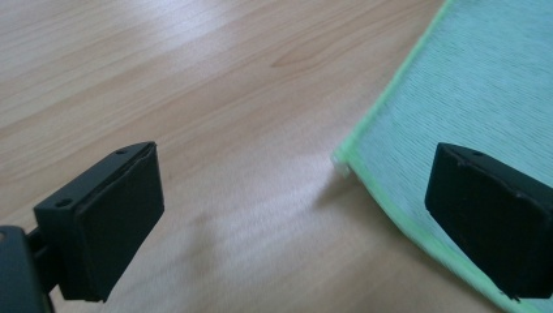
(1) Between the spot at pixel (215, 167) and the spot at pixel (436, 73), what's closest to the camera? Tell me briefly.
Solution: Should be the spot at pixel (215, 167).
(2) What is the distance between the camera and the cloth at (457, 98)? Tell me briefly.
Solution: About 157 mm from the camera.
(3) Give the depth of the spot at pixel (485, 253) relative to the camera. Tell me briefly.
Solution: Maybe 71 mm.
